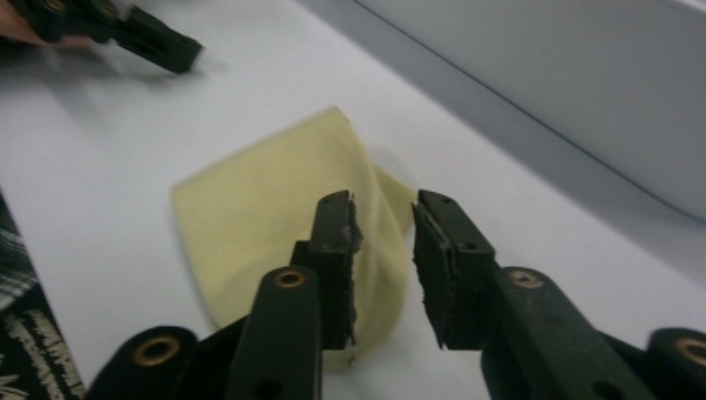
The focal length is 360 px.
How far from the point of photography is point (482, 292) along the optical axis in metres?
0.07

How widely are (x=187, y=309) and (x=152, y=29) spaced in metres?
0.15

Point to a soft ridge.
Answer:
[378, 225]

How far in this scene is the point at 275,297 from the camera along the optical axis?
0.215 ft

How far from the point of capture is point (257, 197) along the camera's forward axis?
6.66 inches

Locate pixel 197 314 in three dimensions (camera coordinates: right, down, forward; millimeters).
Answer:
(-62, 46, 145)

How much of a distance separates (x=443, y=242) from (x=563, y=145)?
143 mm

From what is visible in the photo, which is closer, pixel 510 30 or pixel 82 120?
pixel 510 30

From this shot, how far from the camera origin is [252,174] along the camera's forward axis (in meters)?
0.18

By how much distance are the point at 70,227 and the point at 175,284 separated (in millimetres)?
65

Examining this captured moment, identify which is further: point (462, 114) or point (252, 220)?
point (462, 114)

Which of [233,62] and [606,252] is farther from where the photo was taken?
[233,62]

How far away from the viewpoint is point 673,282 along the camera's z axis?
149 millimetres

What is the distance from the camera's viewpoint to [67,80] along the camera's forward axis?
222mm

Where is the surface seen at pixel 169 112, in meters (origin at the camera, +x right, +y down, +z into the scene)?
(-0.106, -0.050, 0.208)

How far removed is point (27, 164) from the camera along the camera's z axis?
0.629 feet

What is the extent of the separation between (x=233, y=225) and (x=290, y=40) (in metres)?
0.14

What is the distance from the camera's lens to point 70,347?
0.14m
